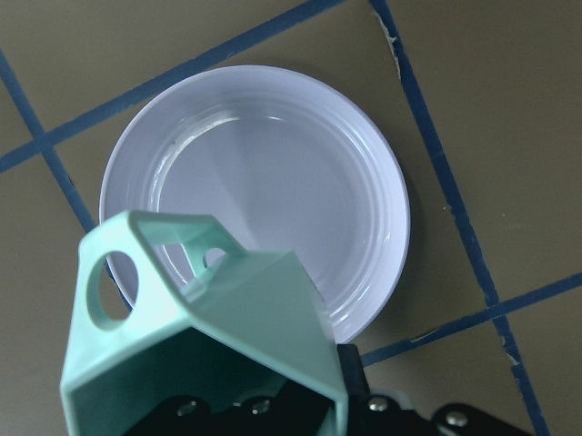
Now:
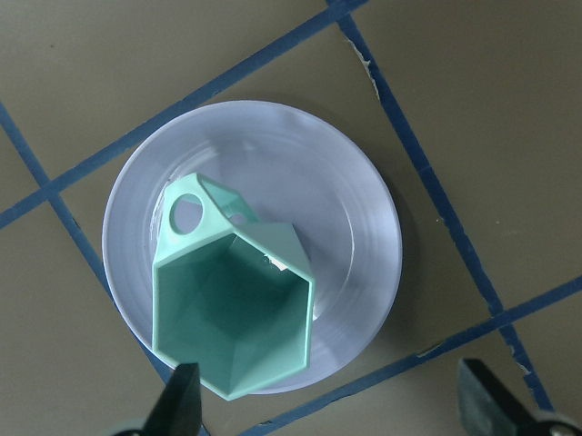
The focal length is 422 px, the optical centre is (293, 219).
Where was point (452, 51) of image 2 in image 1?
[479, 36]
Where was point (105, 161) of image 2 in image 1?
[107, 117]
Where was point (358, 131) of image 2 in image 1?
[376, 110]
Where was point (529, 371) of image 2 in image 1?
[517, 362]
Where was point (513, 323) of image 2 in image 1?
[506, 315]
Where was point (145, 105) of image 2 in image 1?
[154, 61]
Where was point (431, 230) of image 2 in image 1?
[438, 217]
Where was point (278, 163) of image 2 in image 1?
[291, 135]
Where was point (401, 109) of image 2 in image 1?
[421, 91]
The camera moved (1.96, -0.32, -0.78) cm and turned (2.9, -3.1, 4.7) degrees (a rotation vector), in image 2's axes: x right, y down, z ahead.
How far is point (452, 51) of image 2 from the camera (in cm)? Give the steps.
Match in image 1: (479, 36)
Lens distortion: small
With the camera's turn undone = (479, 36) rotated by (-2.9, 3.1, -4.7) degrees = (488, 41)
Parallax in x = 488 − 452 = 36 px
Pixels from centre = 488 − 293 = 195 px
Depth = (focal length × move right − pixels from centre × move ahead) / parallax = (422 × 1.96 − 195 × (-0.78)) / 36 = (827.12 − (-152.1)) / 36 = 979.22 / 36 = 27.2 cm
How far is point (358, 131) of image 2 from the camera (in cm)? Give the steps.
Match in image 1: (376, 110)
Lens distortion: small
With the camera's turn undone = (376, 110) rotated by (-2.9, 3.1, -4.7) degrees = (390, 124)
Parallax in x = 390 − 358 = 32 px
Pixels from centre = 390 − 293 = 97 px
Depth = (focal length × move right − pixels from centre × move ahead) / parallax = (422 × 1.96 − 97 × (-0.78)) / 32 = (827.12 − (-75.66)) / 32 = 902.78 / 32 = 28.2 cm
